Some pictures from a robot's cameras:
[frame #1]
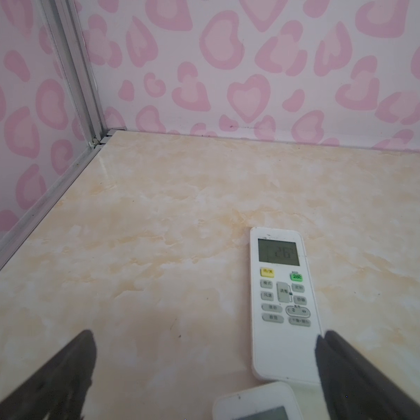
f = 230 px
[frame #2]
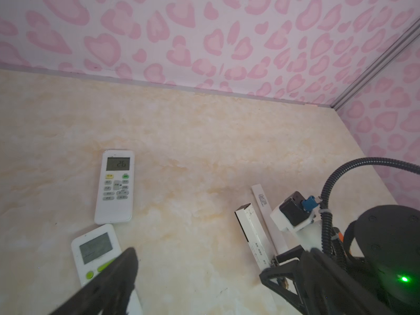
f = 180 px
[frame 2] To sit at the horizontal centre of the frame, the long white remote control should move right.
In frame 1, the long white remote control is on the right.
